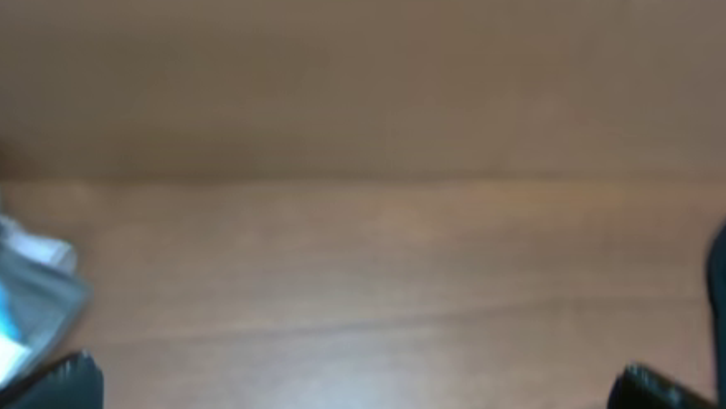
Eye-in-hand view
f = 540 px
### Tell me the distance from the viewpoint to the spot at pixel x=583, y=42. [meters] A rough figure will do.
Maybe 0.45 meters.

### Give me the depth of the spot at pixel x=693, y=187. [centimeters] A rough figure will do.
70 centimeters, roughly.

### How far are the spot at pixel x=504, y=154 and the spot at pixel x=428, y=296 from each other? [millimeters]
About 181 millimeters apart.

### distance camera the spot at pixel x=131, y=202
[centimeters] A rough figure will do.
Maybe 52 centimeters.

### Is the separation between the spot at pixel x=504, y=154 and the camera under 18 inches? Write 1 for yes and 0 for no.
0

